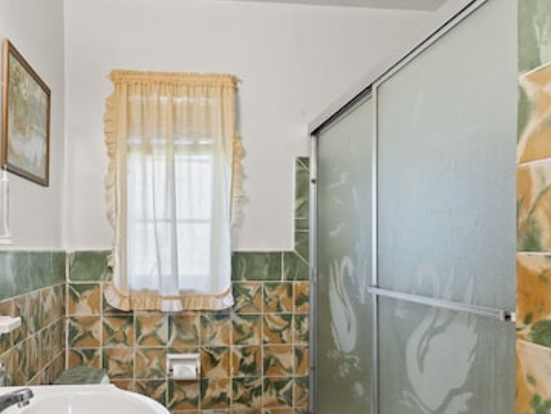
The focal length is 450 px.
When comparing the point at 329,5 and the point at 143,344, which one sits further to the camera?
the point at 329,5

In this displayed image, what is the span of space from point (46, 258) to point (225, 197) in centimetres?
82

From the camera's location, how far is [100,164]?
205 cm

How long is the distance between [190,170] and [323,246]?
702mm

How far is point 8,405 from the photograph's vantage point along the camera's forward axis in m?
0.91

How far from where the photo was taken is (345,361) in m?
1.77

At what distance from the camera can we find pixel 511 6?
99 centimetres

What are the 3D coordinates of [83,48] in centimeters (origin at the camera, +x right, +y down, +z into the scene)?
(-91, -74, 210)

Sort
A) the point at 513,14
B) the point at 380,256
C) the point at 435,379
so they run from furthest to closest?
the point at 380,256
the point at 435,379
the point at 513,14

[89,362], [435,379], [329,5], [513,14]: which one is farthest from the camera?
[329,5]

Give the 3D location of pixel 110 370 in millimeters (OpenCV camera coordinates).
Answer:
(-765, 757, 1944)

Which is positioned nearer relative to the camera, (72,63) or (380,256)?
(380,256)

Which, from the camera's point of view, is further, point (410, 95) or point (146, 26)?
point (146, 26)

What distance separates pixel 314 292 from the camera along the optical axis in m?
2.16

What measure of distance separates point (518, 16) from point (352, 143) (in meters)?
0.92

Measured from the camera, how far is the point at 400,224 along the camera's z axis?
139 centimetres

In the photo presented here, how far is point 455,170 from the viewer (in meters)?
1.13

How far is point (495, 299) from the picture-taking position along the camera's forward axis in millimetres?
980

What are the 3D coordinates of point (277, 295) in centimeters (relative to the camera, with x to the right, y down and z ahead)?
(0, 43, 216)

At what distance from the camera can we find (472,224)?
1.06 m

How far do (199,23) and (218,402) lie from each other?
71.2 inches

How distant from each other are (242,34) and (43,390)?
183 cm

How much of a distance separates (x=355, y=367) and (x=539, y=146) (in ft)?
3.65
